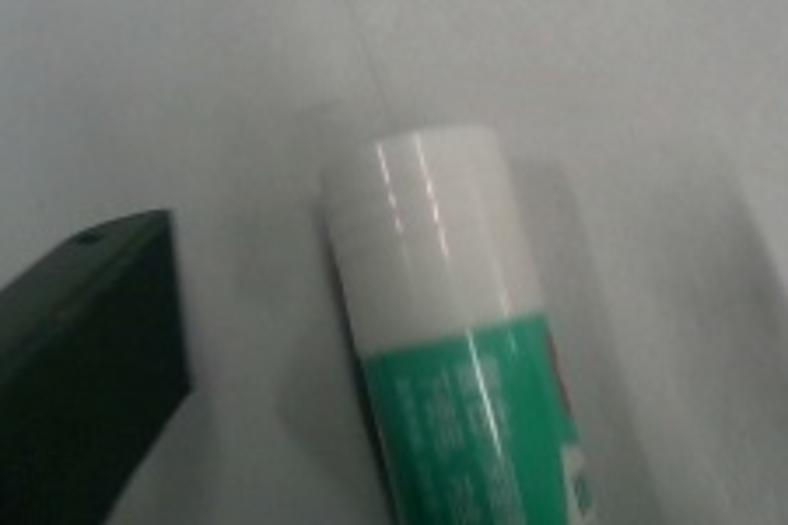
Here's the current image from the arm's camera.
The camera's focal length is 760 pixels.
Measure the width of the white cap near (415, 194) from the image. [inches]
Around 1.0 in across.
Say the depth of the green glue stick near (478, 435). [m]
About 0.092 m.
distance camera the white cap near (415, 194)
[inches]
Roughly 3.9 in from the viewpoint.
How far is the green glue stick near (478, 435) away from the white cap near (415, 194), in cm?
roughly 3.1 cm
